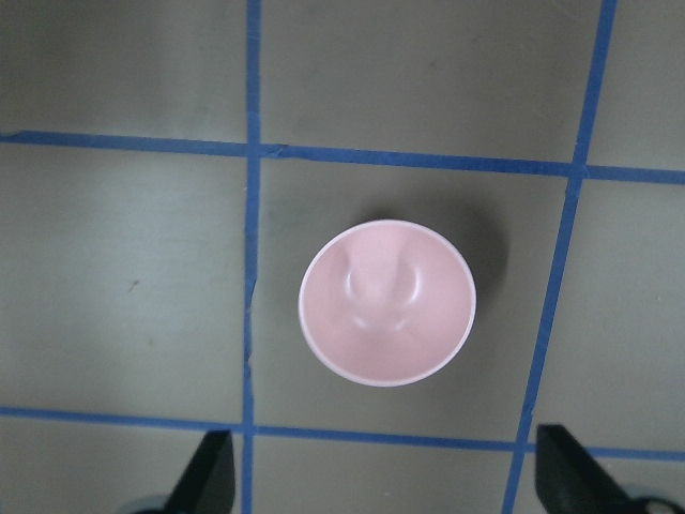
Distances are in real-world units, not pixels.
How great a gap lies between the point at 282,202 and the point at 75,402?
25.9 cm

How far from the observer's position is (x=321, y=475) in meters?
0.450

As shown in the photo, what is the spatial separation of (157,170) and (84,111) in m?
0.065

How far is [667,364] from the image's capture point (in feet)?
1.325

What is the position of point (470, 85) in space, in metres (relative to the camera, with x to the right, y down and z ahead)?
(0.087, -0.120, 0.343)

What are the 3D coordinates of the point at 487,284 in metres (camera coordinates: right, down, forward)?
(0.112, 0.020, 0.388)

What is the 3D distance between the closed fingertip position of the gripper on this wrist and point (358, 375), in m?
0.197

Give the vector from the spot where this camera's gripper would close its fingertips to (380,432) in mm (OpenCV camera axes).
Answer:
(20, 93, 273)

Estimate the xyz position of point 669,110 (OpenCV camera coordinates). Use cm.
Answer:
(22.6, -10.3, 34.4)

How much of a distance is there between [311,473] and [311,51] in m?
0.353

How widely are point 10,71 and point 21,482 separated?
367 mm

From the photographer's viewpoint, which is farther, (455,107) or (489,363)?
(489,363)

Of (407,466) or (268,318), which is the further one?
(407,466)

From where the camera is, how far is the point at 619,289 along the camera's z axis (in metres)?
0.385

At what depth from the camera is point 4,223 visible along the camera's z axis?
0.384 metres

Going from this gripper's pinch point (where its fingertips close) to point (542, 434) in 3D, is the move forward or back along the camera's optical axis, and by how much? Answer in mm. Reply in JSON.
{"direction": "back", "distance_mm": 19}

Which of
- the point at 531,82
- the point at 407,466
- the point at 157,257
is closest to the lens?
the point at 531,82

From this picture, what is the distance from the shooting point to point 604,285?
38.5 centimetres

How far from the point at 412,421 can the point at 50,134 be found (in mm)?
364

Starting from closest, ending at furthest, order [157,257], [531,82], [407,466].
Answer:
[531,82] → [157,257] → [407,466]

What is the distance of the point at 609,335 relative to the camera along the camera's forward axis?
15.65 inches

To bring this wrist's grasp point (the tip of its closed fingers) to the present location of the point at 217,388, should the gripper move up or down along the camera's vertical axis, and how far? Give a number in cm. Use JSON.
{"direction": "down", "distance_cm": 5.3}

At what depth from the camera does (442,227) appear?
376mm

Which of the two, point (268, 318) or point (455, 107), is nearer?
point (455, 107)

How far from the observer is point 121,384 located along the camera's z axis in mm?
426

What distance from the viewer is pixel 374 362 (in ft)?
1.206

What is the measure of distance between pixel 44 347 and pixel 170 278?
131 mm
